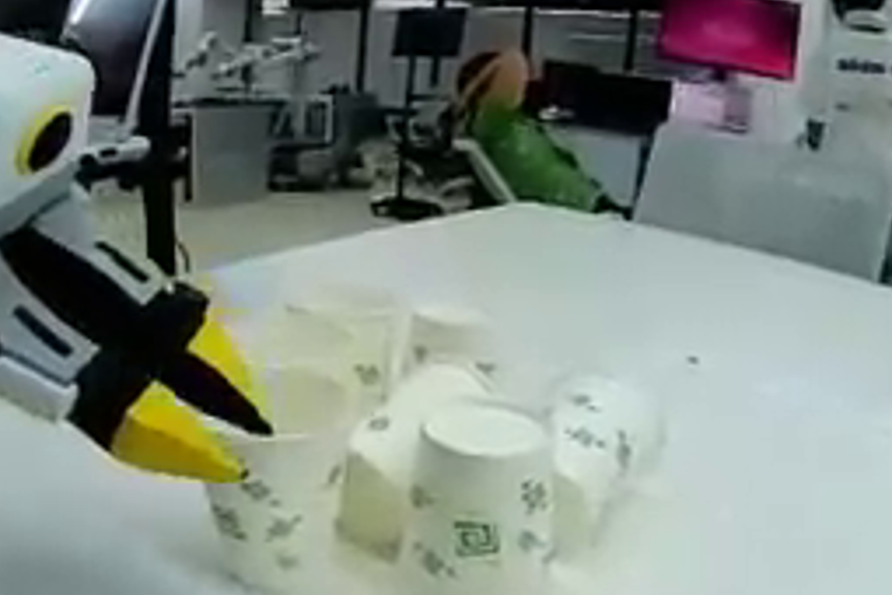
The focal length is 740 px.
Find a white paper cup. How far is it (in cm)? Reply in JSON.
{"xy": [386, 439], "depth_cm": 34.0}
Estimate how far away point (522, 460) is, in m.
0.283
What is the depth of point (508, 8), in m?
4.898
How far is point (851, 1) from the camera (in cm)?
200.6
